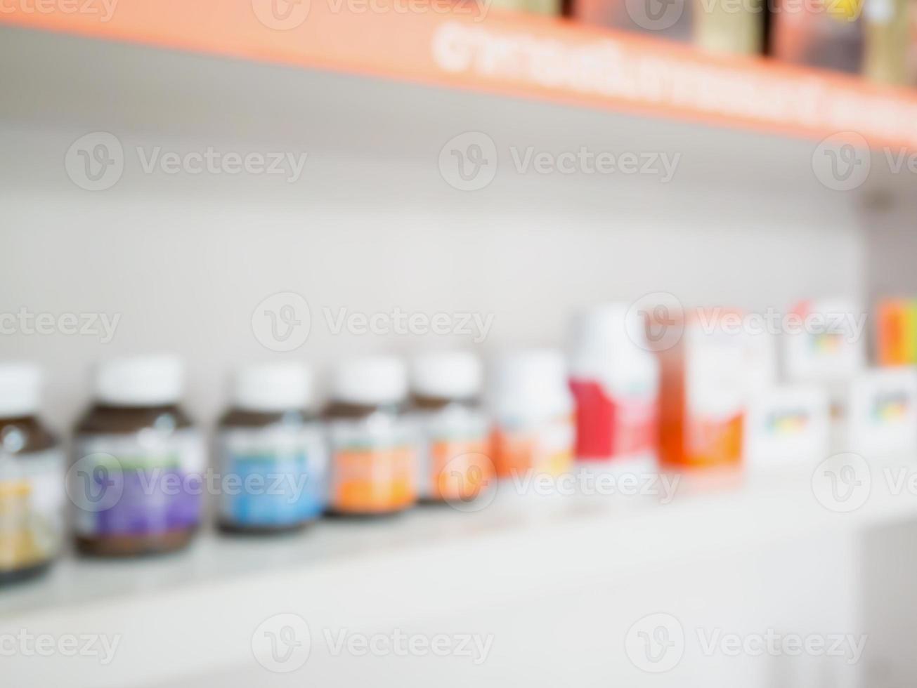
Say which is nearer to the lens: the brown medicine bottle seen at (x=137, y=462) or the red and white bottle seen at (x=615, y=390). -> the brown medicine bottle
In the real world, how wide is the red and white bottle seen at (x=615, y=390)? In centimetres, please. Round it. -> 6 cm
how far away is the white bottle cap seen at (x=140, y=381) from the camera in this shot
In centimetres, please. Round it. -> 71 cm
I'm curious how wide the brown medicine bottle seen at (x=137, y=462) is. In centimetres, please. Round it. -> 7 cm
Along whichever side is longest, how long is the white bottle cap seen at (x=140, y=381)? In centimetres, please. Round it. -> 5 cm
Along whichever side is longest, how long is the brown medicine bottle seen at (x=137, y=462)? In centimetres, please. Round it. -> 11 cm
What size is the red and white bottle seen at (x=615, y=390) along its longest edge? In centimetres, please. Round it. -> 11 cm
